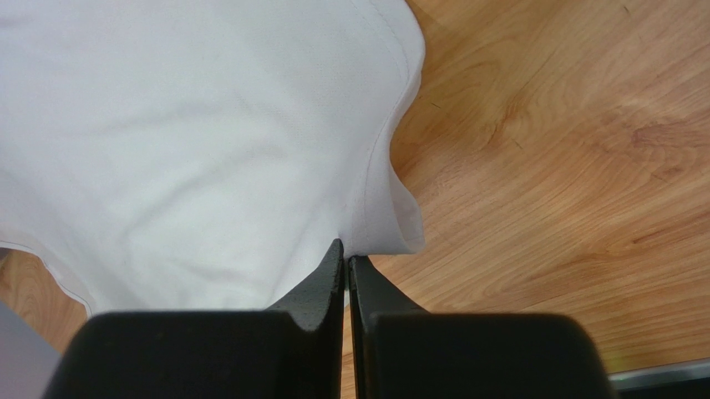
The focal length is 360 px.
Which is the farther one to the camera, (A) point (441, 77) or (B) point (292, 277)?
(B) point (292, 277)

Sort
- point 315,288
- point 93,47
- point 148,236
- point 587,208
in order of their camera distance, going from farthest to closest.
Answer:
point 148,236 > point 93,47 > point 587,208 > point 315,288

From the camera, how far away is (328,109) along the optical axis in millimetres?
191

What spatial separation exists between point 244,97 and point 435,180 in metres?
0.120

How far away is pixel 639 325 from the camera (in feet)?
0.579

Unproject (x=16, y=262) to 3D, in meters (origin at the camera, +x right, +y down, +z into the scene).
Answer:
(-0.512, 0.098, 0.543)

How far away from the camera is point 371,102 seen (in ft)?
0.589

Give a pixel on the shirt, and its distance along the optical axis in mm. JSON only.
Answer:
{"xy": [192, 158], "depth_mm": 255}

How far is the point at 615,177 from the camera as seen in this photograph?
15.0 cm

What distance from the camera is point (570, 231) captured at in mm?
169

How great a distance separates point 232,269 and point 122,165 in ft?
0.415

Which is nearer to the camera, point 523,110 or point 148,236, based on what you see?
point 523,110

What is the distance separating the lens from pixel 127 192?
314mm

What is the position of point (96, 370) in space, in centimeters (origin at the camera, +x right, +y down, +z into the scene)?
(-2.2, 1.5, 3.0)

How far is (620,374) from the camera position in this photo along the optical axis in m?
0.195

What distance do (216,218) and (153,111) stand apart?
0.089 meters

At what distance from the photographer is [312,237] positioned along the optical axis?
24.5 centimetres

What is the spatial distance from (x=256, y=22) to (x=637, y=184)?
0.632 ft
